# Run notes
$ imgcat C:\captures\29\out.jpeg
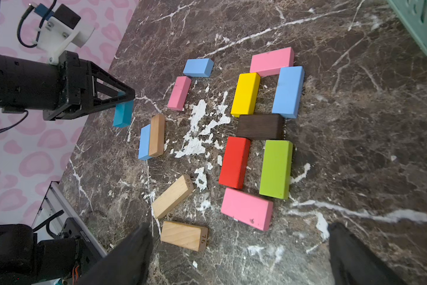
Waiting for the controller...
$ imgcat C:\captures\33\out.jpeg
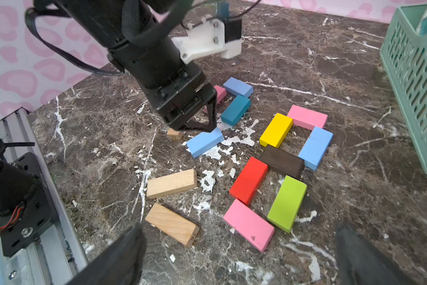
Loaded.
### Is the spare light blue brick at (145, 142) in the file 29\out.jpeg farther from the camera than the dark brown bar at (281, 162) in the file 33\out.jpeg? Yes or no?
Yes

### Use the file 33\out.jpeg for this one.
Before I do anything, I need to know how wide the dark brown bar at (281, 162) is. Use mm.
32 mm

